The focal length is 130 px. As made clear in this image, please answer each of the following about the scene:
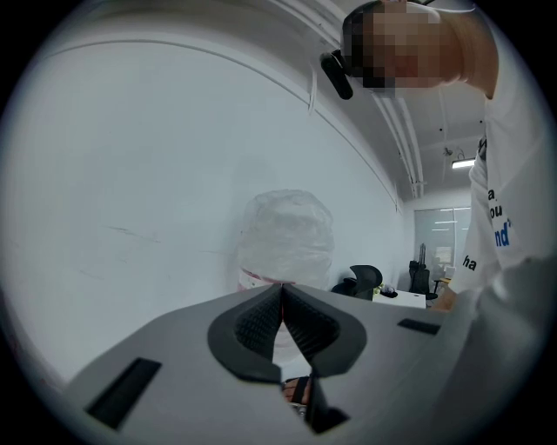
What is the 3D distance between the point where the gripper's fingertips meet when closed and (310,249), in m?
0.143

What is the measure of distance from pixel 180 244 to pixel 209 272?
0.123m

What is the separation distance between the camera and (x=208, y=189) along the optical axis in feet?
1.265

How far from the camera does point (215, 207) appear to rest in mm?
396

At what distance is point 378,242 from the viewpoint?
1145 mm

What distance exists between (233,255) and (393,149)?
2.639 m

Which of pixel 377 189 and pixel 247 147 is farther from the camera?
pixel 377 189

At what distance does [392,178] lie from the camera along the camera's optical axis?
1700 mm

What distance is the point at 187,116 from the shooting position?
13.15 inches

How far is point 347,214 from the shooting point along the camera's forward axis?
2.675 ft

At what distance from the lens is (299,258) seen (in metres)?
0.239

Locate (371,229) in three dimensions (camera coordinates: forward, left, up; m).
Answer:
(1.043, -0.828, -0.087)

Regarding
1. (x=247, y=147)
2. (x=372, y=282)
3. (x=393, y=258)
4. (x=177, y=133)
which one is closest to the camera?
(x=177, y=133)

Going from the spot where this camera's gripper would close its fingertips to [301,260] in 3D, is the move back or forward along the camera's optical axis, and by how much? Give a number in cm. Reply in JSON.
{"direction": "forward", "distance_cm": 13.1}

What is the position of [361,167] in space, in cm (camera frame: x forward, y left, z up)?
(101.7, -73.6, 47.6)

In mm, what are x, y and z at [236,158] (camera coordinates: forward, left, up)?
(439, 156, 225)

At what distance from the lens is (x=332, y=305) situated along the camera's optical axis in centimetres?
7.0

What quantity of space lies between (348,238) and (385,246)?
98.5 centimetres

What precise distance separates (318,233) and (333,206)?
0.548 m

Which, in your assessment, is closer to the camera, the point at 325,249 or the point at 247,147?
the point at 325,249

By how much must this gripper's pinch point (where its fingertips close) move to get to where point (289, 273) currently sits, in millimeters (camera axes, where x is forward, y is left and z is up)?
(131, -11, -49)

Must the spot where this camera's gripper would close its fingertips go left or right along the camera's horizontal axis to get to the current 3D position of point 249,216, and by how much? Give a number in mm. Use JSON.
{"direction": "left", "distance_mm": 73}

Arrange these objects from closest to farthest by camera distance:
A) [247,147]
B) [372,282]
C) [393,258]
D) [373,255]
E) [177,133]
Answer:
[177,133] → [247,147] → [372,282] → [373,255] → [393,258]

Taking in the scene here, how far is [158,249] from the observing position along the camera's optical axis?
11.69 inches

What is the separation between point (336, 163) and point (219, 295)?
3.064ft

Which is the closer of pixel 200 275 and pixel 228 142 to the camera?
pixel 200 275

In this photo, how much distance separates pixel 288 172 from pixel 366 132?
148.7 centimetres
